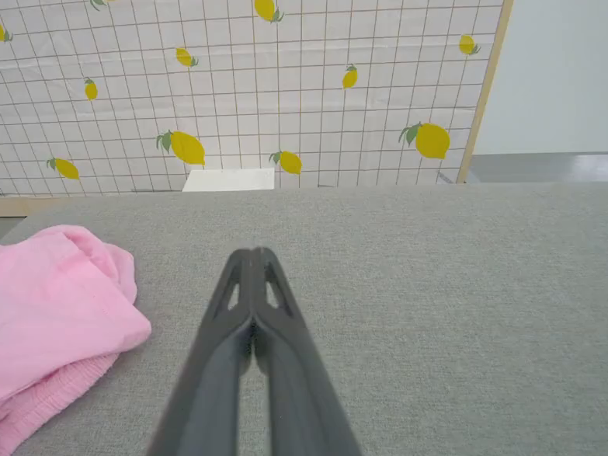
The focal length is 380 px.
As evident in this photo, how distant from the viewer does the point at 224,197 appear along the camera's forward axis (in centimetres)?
44.6

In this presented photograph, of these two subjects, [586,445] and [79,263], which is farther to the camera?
[79,263]

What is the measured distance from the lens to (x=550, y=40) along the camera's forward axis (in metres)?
1.03

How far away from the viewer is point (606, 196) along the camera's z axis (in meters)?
0.46

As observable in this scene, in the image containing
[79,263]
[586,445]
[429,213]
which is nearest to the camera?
[586,445]

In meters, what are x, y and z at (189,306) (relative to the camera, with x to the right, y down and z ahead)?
(-0.091, 0.063, 0.295)

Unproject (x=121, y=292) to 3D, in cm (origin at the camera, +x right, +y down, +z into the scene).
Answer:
(-13.1, 4.6, 25.8)

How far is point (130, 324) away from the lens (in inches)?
9.49

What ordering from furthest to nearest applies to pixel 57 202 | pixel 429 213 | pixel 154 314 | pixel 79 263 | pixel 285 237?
pixel 57 202, pixel 429 213, pixel 285 237, pixel 154 314, pixel 79 263

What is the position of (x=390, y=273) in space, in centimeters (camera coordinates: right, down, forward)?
(7.0, 3.7, 33.5)

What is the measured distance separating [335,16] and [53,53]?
0.62 meters

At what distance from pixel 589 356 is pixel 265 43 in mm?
768

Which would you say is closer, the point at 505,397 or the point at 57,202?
the point at 505,397

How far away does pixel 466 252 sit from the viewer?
0.36 m

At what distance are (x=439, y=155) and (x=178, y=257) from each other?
2.654 feet

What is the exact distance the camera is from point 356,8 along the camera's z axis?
2.600ft

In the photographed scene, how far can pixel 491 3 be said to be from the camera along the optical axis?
31.88 inches

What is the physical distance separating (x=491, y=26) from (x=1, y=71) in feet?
3.54

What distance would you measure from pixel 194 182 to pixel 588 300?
79.9 cm

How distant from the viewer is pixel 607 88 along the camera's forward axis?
1.11m

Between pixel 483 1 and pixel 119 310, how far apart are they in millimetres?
889

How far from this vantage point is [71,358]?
0.20 m

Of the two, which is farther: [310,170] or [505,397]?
[310,170]
